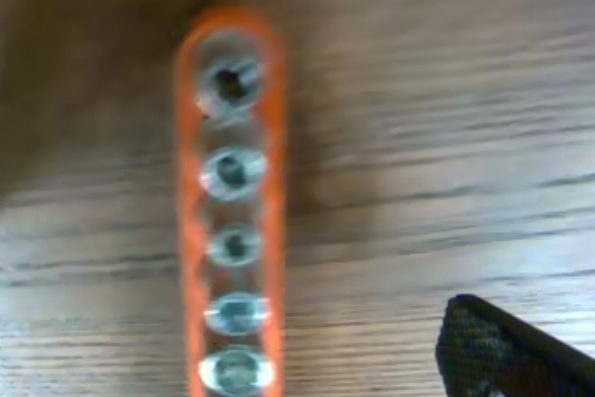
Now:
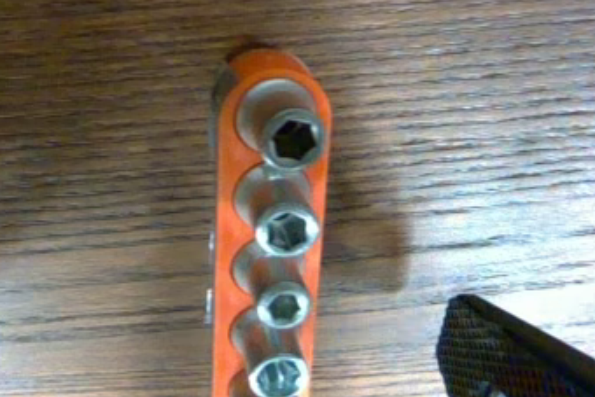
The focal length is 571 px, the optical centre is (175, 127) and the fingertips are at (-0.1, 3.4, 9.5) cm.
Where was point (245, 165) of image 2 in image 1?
[198, 115]
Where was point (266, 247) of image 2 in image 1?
[218, 194]
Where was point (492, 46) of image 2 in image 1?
out of view
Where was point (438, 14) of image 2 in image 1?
out of view
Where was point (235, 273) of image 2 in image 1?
[197, 221]
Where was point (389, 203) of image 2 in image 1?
[356, 155]
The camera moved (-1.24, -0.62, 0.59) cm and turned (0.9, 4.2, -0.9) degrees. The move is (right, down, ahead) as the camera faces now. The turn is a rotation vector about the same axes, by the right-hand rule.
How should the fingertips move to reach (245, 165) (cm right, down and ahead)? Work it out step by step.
In image 1: (198, 115)
Lens distortion: small
With the camera's turn undone = (198, 115) rotated by (-0.9, -4.2, 0.9) degrees = (156, 124)
Parallax in x = 156 - 245 = -89 px
Pixels from centre = 156 - 175 = -19 px
Depth = (focal length * move right - pixels from centre * move ahead) / parallax = (571 * (-1.24) - (-19) * 0.59) / (-89) = (-708.04 - (-11.21)) / (-89) = -696.83 / (-89) = 7.8 cm
Right of the camera = (x - centre x) * depth / focal length = (245 - 175) * 7.8 / 571 = 1.0 cm
Down from the camera = (y - centre y) * depth / focal length = (165 - 127) * 7.8 / 571 = 0.5 cm
From the fingertips = (right, down, depth) - fingertips = (1.0, 0.5, 7.8) - (-0.1, 3.4, 9.5) = (1.1, -2.9, -1.7) cm
Is that point where the fingertips would close? no
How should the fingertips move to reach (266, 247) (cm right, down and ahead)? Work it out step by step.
In image 1: (218, 194)
Lens distortion: small
With the camera's turn undone = (218, 194) rotated by (-0.9, -4.2, 0.9) degrees = (175, 203)
Parallax in x = 175 - 266 = -91 px
Pixels from centre = 175 - 175 = 0 px
Depth = (focal length * move right - pixels from centre * move ahead) / parallax = (571 * (-1.24) - 0 * 0.59) / (-91) = (-708.04 - 0) / (-91) = -708.04 / (-91) = 7.8 cm
Right of the camera = (x - centre x) * depth / focal length = (266 - 175) * 7.8 / 571 = 1.2 cm
Down from the camera = (y - centre y) * depth / focal length = (247 - 127) * 7.8 / 571 = 1.6 cm
From the fingertips = (right, down, depth) - fingertips = (1.2, 1.6, 7.8) - (-0.1, 3.4, 9.5) = (1.3, -1.8, -1.7) cm
Is that point where the fingertips would close? no
